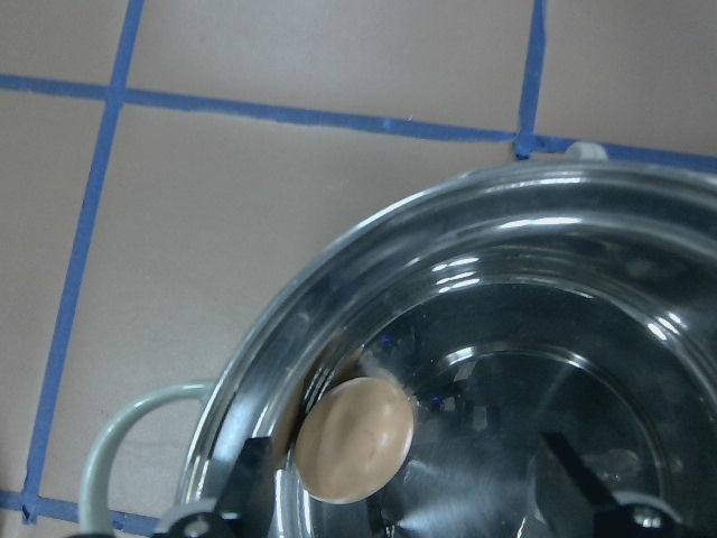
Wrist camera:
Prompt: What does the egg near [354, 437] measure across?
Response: Around 5.3 cm

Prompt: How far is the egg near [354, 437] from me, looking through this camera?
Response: Around 20.5 cm

